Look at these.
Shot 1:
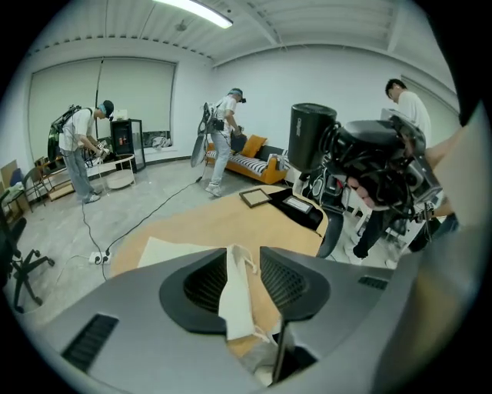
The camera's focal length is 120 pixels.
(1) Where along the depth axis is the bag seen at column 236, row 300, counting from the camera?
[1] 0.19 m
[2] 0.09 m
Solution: 1
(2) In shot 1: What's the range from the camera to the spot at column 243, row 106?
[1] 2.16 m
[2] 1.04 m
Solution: 1
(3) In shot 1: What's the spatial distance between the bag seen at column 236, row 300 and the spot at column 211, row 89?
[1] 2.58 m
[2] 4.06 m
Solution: 2
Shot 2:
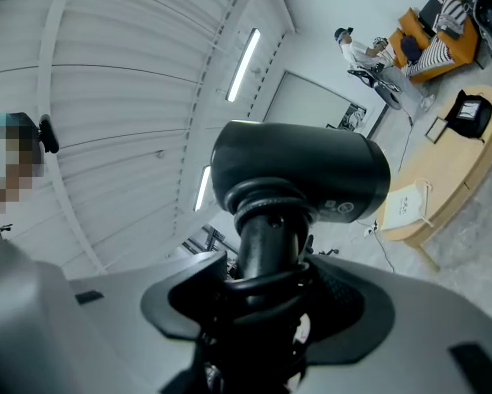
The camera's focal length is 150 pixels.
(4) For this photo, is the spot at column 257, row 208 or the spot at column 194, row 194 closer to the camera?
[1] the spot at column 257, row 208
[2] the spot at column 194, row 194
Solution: 1
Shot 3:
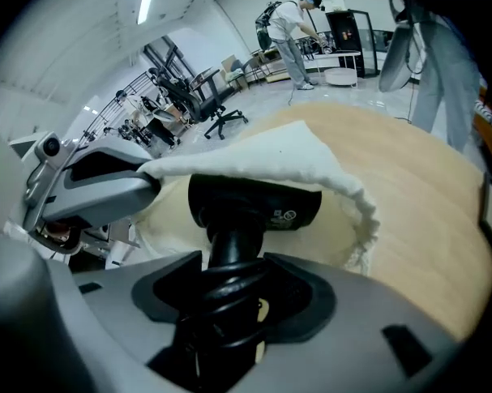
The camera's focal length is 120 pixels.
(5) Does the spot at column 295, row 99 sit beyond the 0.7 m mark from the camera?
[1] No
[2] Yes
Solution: 2
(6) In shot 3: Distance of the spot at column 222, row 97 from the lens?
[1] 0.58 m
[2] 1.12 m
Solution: 2
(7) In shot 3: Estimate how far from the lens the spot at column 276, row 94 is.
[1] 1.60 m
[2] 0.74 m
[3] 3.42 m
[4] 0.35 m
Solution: 1
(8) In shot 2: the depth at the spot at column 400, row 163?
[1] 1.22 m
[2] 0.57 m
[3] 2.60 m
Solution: 1
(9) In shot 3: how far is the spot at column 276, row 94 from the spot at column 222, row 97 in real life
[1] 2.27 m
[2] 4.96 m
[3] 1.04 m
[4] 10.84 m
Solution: 3
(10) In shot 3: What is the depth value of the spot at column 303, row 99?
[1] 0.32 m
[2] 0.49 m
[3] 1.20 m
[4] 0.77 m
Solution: 3
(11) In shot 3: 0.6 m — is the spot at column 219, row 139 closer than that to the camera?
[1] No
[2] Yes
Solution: 1
